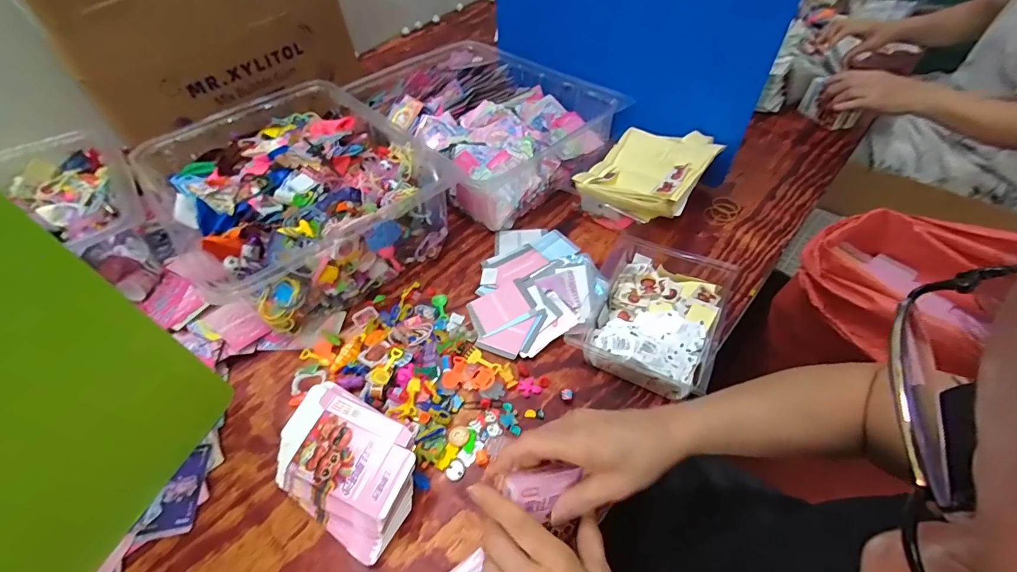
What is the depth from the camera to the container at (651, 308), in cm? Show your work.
Opposite edges: (566, 334), (711, 374)
Physical size across the line of sight ≈ 20.0 cm
Apparent size = √((711 − 566)² + (374 − 334)²) = 150 px
Focal length ≈ 430 px
Depth = focal length × physical size ÷ apparent size = 430 × 20.0 ÷ 150 = 57.3 cm
